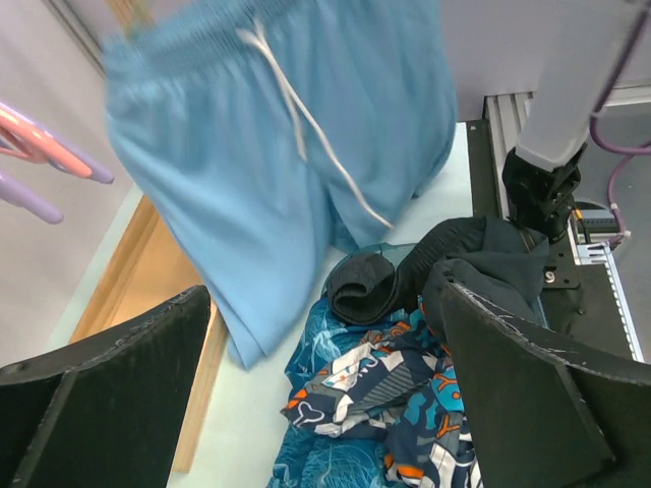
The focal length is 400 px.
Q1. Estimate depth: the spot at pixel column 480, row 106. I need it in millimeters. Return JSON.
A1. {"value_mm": 767}

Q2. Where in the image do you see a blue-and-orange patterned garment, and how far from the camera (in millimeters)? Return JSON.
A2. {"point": [376, 407], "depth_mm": 377}

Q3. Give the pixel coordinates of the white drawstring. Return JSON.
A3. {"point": [313, 126]}

